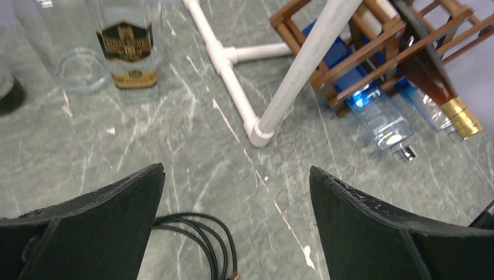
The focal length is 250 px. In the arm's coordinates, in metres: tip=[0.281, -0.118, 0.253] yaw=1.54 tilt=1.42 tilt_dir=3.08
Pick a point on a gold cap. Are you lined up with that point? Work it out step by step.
Gold cap: pixel (465, 122)
Where the gripper would land if lowered straight down: (204, 238)
Error right in the picture ≈ 0.382 m
Error up in the picture ≈ 0.167 m
Picture right, in the arm's axes = (cos(yaw), sin(yaw)) = (cos(1.54), sin(1.54)) = (0.031, 1.000)
Picture up, in the arm's axes = (-sin(yaw), cos(yaw)) = (-1.000, 0.031)
Move = error right × picture right + error up × picture up = 0.382 × (0.031, 1.000) + 0.167 × (-1.000, 0.031) = (-0.155, 0.387) m
Target = tip + move = (0.281, -0.118) + (-0.155, 0.387) = (0.126, 0.269) m
Length of the move = √((-0.155)² + 0.387²) = 0.417 m
Lined up (within 0.02 m)? 0.417 ≥ 0.02, so no
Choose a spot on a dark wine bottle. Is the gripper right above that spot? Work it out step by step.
Dark wine bottle: pixel (422, 68)
Where the gripper would land if lowered straight down: (204, 238)
Error right in the picture ≈ 0.322 m
Error up in the picture ≈ 0.255 m
Picture right, in the arm's axes = (cos(yaw), sin(yaw)) = (cos(1.54), sin(1.54)) = (0.031, 1.000)
Picture up, in the arm's axes = (-sin(yaw), cos(yaw)) = (-1.000, 0.031)
Move = error right × picture right + error up × picture up = 0.322 × (0.031, 1.000) + 0.255 × (-1.000, 0.031) = (-0.245, 0.330) m
Target = tip + move = (0.281, -0.118) + (-0.245, 0.330) = (0.036, 0.212) m
Length of the move = √((-0.245)² + 0.330²) = 0.411 m
Lined up (within 0.02 m)? 0.411 ≥ 0.02, so no
